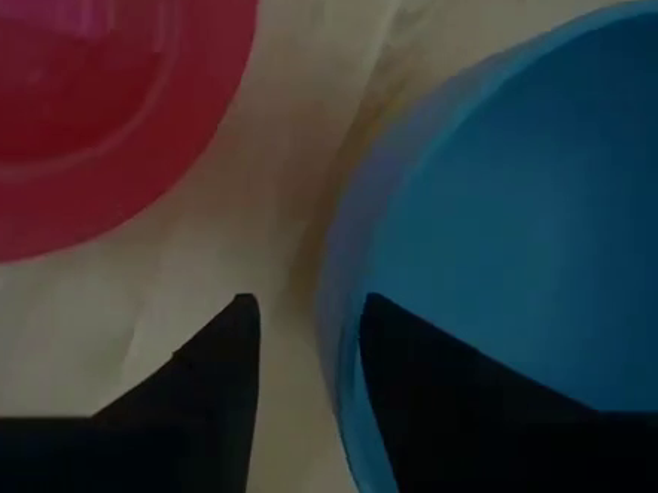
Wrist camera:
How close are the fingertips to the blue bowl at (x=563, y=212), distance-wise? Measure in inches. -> approx. 4.1 inches
